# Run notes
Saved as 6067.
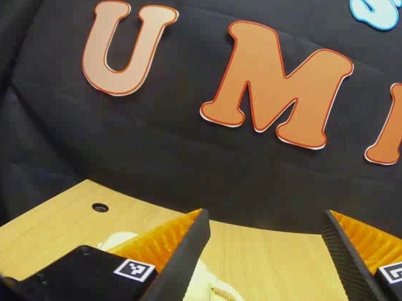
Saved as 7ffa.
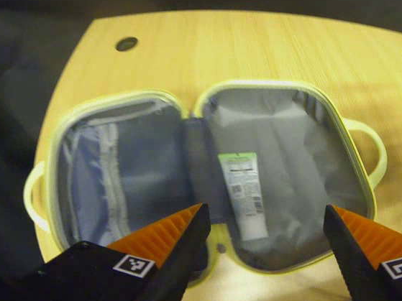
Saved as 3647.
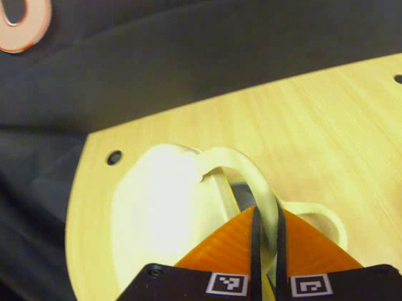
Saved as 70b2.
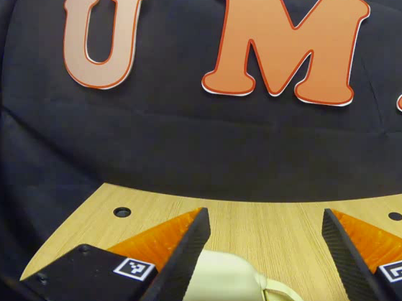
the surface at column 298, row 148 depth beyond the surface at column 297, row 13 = 7.8in
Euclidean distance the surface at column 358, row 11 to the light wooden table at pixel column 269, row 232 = 27.5in
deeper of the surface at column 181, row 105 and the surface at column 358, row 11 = the surface at column 181, row 105
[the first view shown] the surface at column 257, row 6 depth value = 20.4in
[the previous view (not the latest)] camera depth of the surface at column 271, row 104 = 21.4in
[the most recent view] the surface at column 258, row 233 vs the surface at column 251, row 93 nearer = the surface at column 251, row 93
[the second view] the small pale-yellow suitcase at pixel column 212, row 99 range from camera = 14.2in
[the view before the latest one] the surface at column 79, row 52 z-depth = 18.3in
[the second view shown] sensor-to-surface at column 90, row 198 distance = 12.3in
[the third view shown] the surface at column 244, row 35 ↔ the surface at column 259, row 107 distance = 8.1in
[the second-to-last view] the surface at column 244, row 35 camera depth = 17.9in
